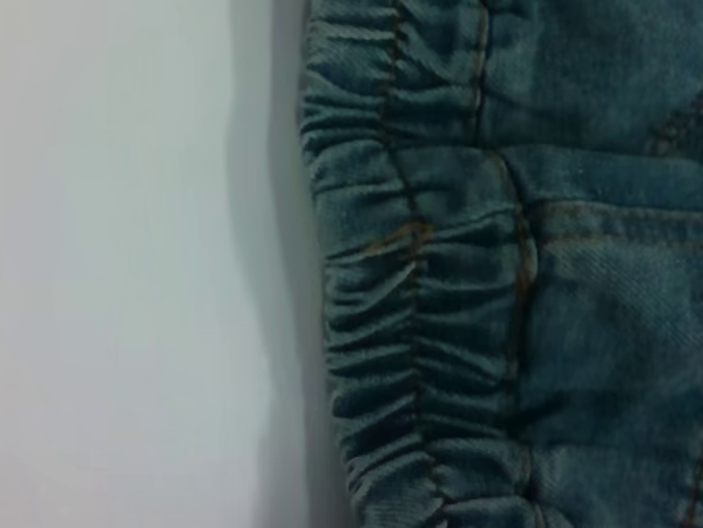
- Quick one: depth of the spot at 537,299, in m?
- 0.21m
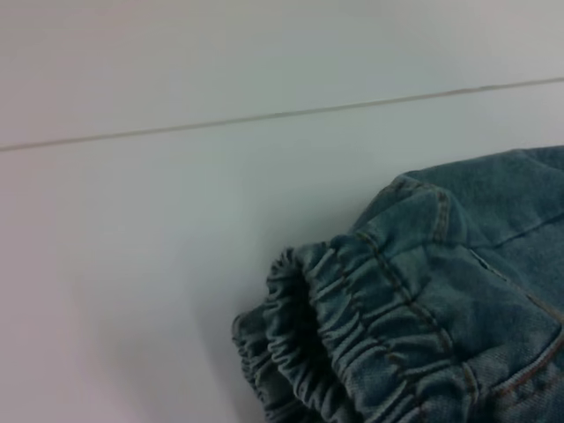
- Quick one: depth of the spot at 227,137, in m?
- 0.33m
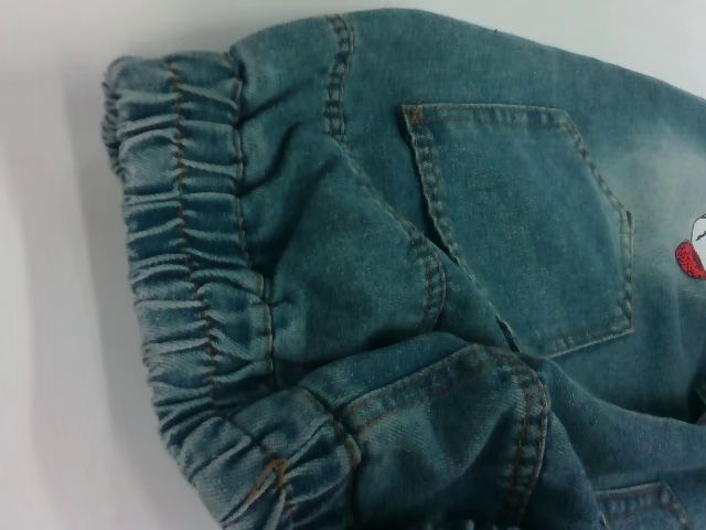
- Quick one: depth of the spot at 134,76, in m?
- 0.20m
